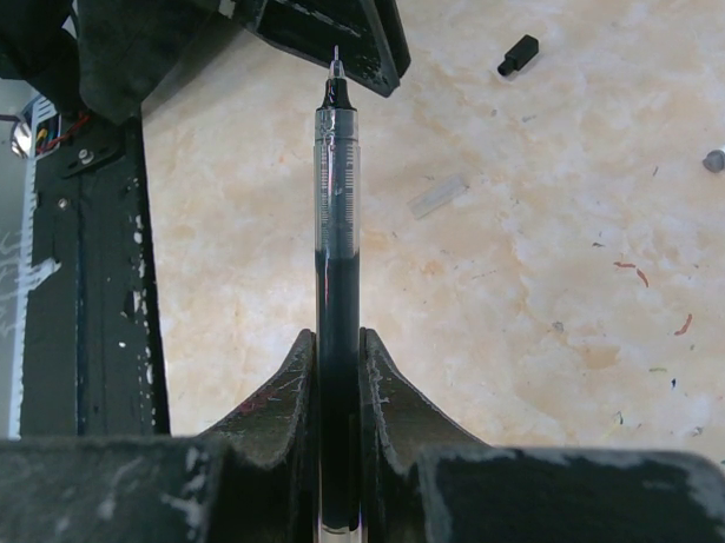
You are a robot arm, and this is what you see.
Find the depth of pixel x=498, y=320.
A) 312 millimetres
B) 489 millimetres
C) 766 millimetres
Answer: A
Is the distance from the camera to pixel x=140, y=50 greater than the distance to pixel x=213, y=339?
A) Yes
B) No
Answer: A
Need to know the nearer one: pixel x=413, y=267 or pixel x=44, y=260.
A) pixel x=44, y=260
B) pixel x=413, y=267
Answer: B
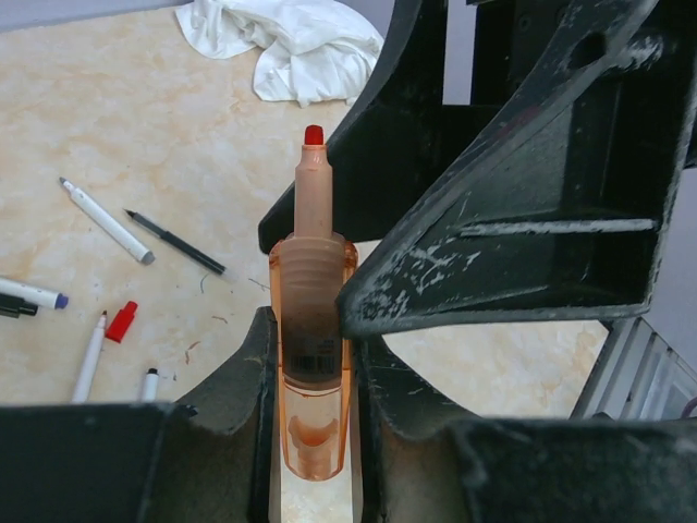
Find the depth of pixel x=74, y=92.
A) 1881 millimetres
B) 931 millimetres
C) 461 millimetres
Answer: C
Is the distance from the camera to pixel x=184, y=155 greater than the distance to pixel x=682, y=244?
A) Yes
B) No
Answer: B
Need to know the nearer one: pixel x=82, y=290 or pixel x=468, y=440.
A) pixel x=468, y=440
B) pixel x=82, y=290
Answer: A
